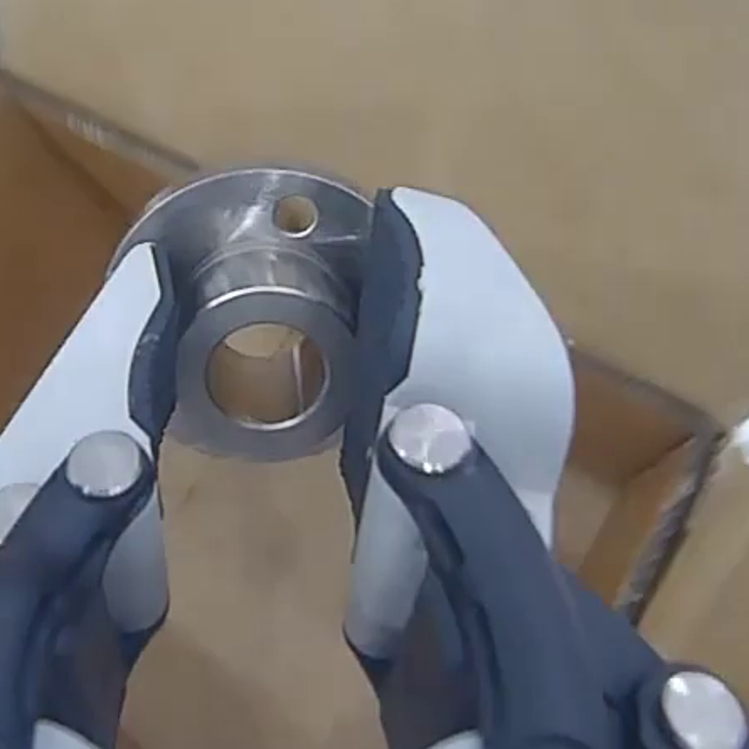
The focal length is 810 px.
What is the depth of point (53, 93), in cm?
32.8
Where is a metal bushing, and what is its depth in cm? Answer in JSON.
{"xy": [265, 254], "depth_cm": 13.2}
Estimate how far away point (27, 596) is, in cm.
7.4
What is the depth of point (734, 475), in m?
0.219
